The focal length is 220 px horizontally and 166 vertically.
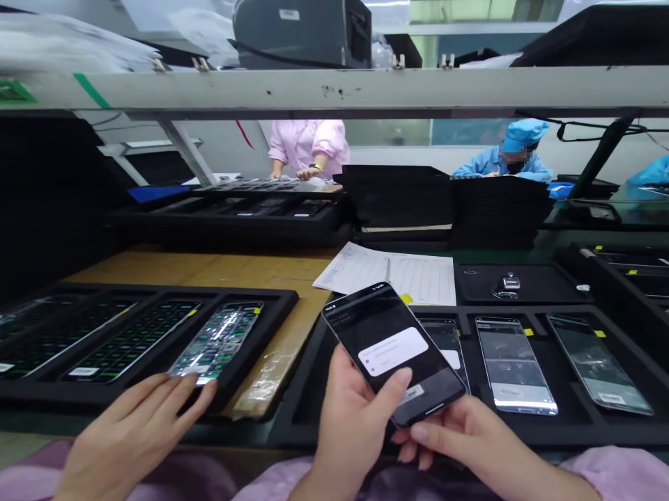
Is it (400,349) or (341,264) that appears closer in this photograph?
(400,349)

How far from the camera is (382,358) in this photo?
0.206 metres

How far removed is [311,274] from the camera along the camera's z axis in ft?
1.758

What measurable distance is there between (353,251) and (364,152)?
4.121 feet

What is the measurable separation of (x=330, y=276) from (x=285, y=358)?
8.23 inches

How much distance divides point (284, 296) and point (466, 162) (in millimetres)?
1479

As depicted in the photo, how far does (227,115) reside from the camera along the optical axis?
0.994m

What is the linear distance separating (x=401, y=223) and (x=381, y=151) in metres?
1.191

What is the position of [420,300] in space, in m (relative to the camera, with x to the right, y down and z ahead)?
(0.170, 0.136, 0.423)

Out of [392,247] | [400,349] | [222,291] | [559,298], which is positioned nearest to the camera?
[400,349]

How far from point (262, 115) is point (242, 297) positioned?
90.7cm

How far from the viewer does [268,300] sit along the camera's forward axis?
0.460 metres

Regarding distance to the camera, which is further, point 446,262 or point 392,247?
point 392,247

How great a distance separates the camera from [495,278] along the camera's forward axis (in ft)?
1.352

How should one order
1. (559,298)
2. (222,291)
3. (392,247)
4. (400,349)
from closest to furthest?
(400,349)
(559,298)
(222,291)
(392,247)

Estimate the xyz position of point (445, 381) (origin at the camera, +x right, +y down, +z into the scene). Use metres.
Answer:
(0.101, 0.164, 0.188)

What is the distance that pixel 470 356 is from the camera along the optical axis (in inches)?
11.21

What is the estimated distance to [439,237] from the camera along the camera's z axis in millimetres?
572

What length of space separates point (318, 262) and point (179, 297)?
262 mm

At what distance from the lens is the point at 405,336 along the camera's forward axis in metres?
0.206

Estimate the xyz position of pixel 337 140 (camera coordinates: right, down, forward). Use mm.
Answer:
(17, -736, 1173)

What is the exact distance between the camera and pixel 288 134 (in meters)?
1.359

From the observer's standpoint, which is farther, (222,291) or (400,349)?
(222,291)
